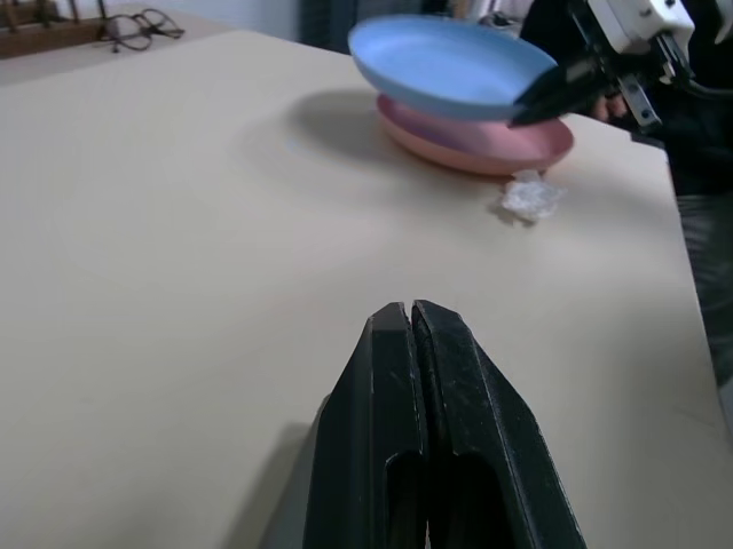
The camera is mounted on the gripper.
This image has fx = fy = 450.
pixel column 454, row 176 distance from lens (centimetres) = 36.8
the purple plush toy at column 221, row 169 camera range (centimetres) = no purple plush toy visible
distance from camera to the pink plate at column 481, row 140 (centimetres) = 41.5
